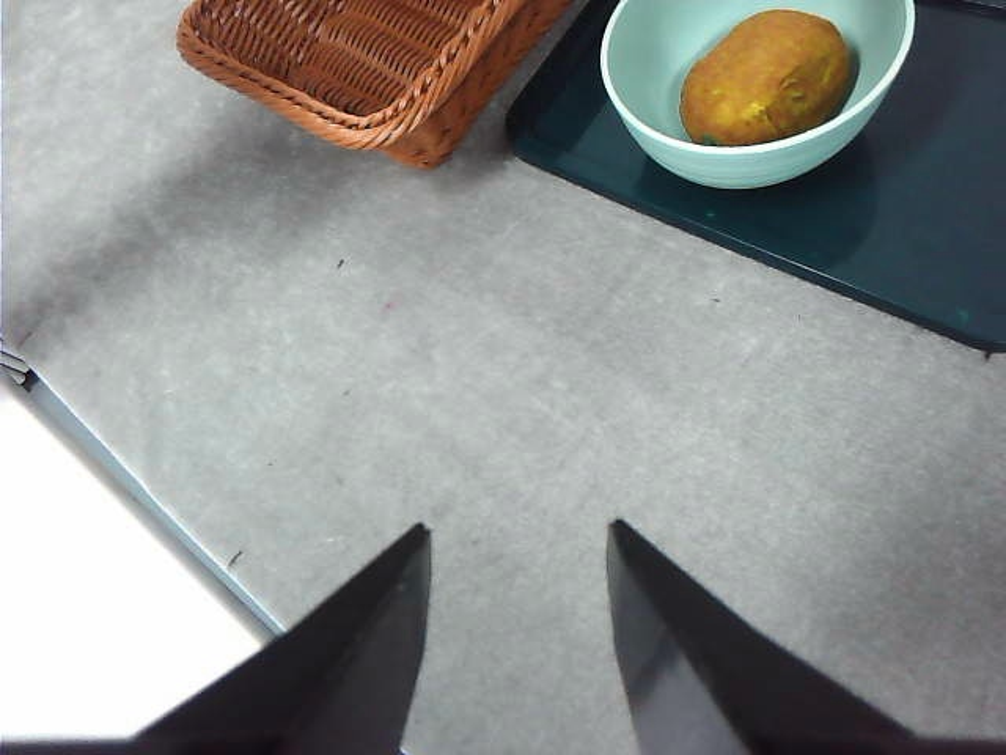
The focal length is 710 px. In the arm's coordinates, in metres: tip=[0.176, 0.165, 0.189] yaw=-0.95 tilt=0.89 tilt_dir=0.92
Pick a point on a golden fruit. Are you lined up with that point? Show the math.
Golden fruit: at (767, 76)
Spot straight below the gripper: (666, 647)
Error right in the picture: about 0.066 m
Error up in the picture: about 0.208 m
Picture right, in the arm's axes = (cos(yaw), sin(yaw)) = (cos(-0.95), sin(-0.95)) = (0.582, -0.813)
Picture up, in the arm's axes = (-sin(yaw), cos(yaw)) = (0.813, 0.582)
Move = error right * picture right + error up * picture up = 0.066 * (0.582, -0.813) + 0.208 * (0.813, 0.582) = (0.208, 0.067) m
Target = tip + move = (0.176, 0.165) + (0.208, 0.067) = (0.384, 0.232) m
Length of the move = sqrt(0.208^2 + 0.067^2) = 0.219 m
Lined up (within 0.02 m)? 0.219 >= 0.02, so no
